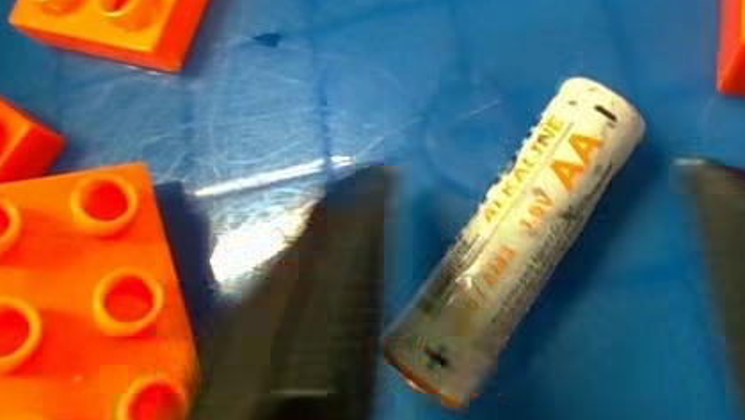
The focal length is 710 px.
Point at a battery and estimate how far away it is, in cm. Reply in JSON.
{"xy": [447, 340], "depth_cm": 9.6}
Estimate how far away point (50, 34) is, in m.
0.13
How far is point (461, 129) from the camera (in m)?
0.12
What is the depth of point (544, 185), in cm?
10.0
